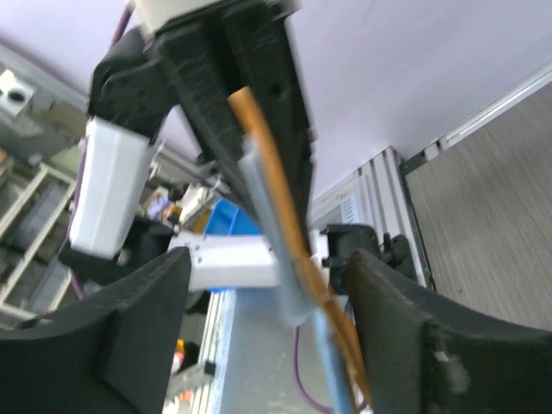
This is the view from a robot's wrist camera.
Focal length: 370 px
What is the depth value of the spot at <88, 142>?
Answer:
32.0 cm
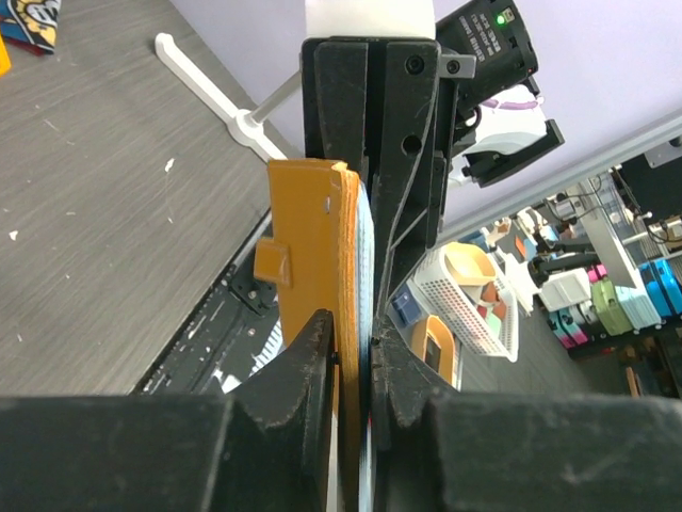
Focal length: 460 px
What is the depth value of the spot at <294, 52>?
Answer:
81.9 cm
